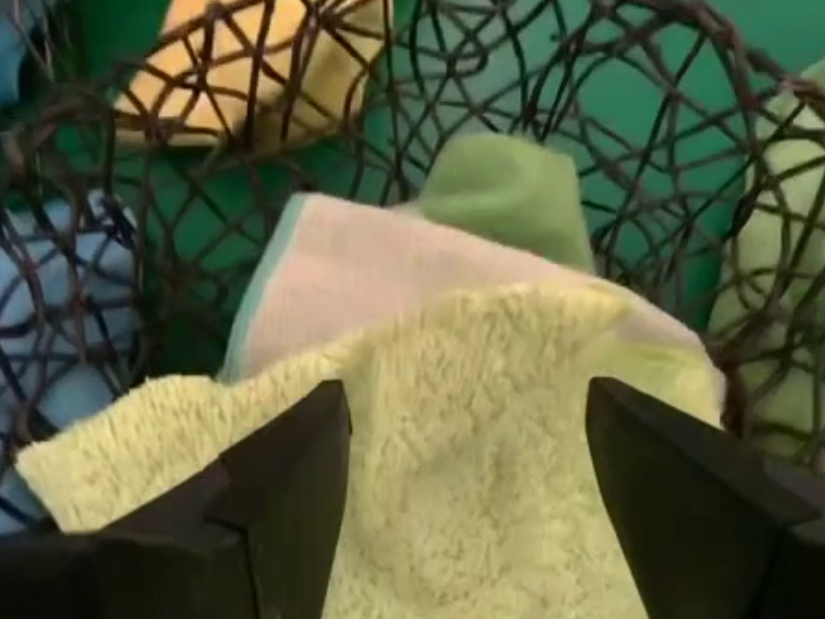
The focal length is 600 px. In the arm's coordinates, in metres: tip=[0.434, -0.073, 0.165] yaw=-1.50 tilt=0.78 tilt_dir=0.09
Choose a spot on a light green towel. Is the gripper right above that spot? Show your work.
Light green towel: at (429, 409)
Spot straight below the gripper: (456, 452)
Gap right in the picture ≈ -0.006 m
Gap up in the picture ≈ 0.009 m
Picture right, in the arm's axes = (cos(yaw), sin(yaw)) = (cos(-1.50), sin(-1.50)) = (0.071, -0.997)
Picture up, in the arm's axes = (-sin(yaw), cos(yaw)) = (0.997, 0.071)
Move = gap right × picture right + gap up × picture up = -0.006 × (0.071, -0.997) + 0.009 × (0.997, 0.071) = (0.009, 0.007) m
Target = tip + move = (0.434, -0.073) + (0.009, 0.007) = (0.443, -0.066) m
Length of the move = √(0.009² + 0.007²) = 0.011 m
Lined up (within 0.02 m)? 0.011 < 0.02, so yes
